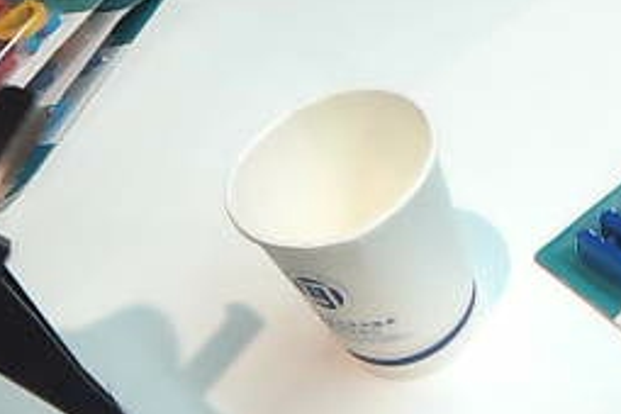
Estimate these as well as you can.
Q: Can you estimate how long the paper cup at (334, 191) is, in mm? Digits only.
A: 96
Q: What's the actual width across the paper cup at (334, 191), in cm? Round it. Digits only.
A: 6
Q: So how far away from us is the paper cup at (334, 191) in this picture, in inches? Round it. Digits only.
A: 16
